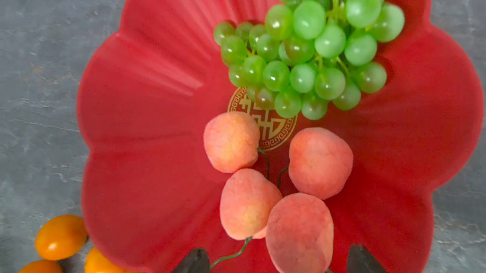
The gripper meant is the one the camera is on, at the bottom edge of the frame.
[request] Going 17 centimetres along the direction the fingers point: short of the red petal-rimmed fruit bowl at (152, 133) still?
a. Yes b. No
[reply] b.
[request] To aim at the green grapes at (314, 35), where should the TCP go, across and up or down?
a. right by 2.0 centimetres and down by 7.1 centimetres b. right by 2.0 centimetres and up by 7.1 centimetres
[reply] b.
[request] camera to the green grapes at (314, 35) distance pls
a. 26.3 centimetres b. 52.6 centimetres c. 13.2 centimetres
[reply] c.
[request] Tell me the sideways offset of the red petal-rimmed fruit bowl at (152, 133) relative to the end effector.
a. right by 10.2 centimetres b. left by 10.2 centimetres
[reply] b.
